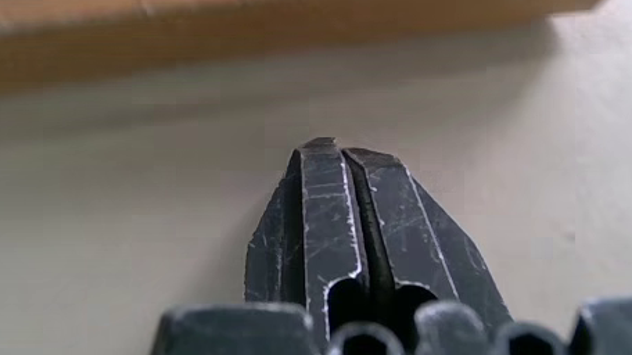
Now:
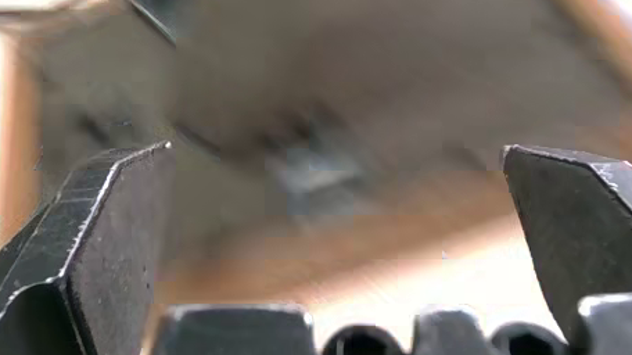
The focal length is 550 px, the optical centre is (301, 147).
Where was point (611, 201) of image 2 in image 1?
on the gripper
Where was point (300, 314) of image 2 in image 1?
on the gripper
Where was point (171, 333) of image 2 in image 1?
on the gripper
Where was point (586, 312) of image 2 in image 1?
on the gripper
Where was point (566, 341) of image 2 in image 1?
on the gripper
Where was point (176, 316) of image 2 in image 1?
on the gripper
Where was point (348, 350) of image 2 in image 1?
on the gripper
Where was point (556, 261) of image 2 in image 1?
on the gripper
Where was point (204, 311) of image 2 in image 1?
on the gripper
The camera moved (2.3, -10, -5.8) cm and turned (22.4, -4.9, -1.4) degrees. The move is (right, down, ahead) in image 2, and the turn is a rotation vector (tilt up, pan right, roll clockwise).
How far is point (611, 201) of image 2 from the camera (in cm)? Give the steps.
Match in image 1: it moves with the camera, so can't triangulate
Depth ≈ 7.3 cm
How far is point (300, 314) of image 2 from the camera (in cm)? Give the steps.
Match in image 1: it moves with the camera, so can't triangulate
Depth ≈ 5.5 cm
